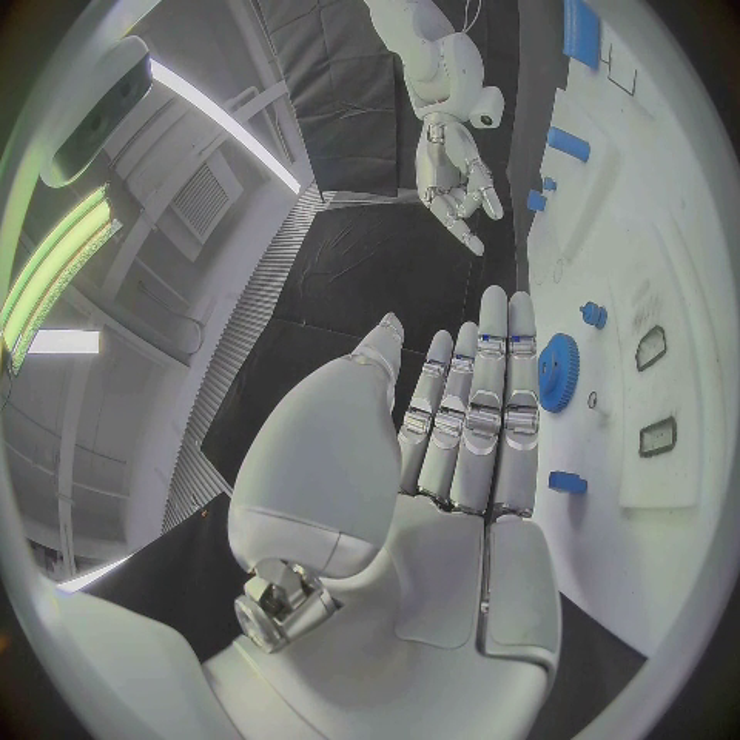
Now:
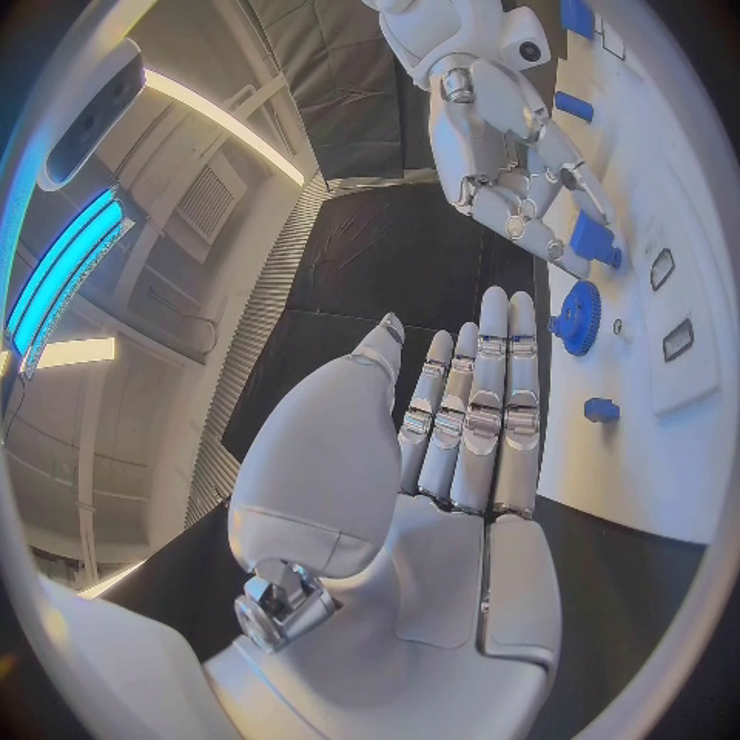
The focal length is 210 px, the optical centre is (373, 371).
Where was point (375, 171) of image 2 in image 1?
[369, 188]
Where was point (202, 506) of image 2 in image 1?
[180, 511]
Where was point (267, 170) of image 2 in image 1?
[264, 174]
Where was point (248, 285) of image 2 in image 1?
[237, 290]
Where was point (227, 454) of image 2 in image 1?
[206, 460]
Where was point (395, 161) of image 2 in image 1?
[390, 179]
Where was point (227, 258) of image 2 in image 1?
[218, 259]
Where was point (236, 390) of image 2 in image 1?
[219, 396]
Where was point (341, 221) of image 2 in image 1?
[333, 234]
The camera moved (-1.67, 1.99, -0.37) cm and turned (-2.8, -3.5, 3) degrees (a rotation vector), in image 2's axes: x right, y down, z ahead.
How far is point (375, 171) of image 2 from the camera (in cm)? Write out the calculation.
In image 1: (369, 188)
Lens distortion: too large to triangulate
Depth by eye ≈ 104.7 cm
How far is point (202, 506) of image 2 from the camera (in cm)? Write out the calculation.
In image 1: (180, 511)
Lens distortion: too large to triangulate
Depth by eye ≈ 104.1 cm
